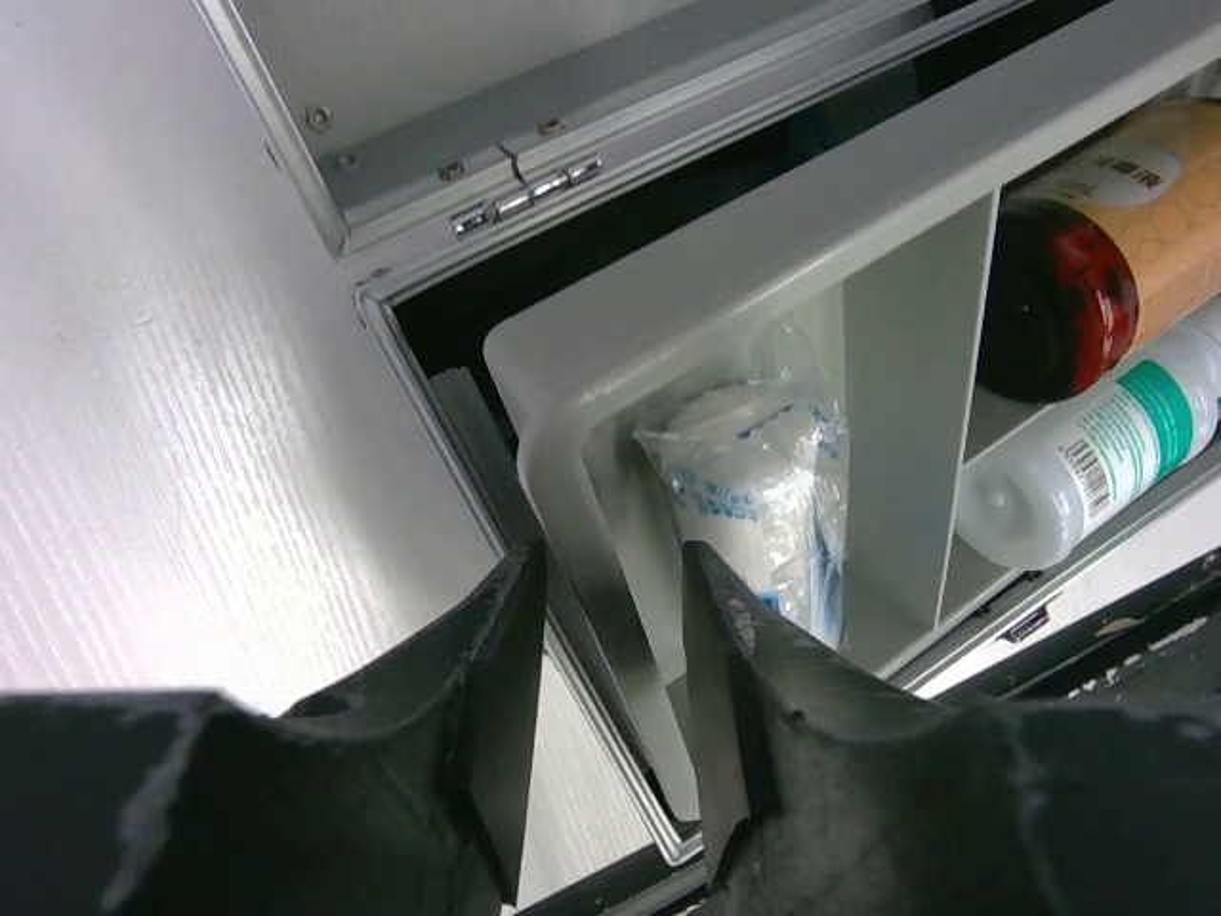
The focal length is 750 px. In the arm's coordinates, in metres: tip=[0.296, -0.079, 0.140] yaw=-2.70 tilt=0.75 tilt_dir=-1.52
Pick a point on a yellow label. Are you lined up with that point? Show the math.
Yellow label: at (1147, 182)
Spot straight below the gripper: (495, 444)
Offset right in the picture: about 0.141 m
Offset up in the picture: about 0.077 m
Picture right, in the arm's axes = (cos(yaw), sin(yaw)) = (cos(-2.70), sin(-2.70)) = (-0.904, -0.427)
Picture up, in the arm's axes = (-sin(yaw), cos(yaw)) = (0.427, -0.904)
Move = offset right * picture right + offset up * picture up = 0.141 * (-0.904, -0.427) + 0.077 * (0.427, -0.904) = (-0.095, -0.130) m
Goal = tip + move = (0.296, -0.079) + (-0.095, -0.130) = (0.201, -0.209) m
Distance to move = sqrt((-0.095)^2 + (-0.130)^2) = 0.161 m
Lined up (within 0.02 m)? 0.161 >= 0.02, so no
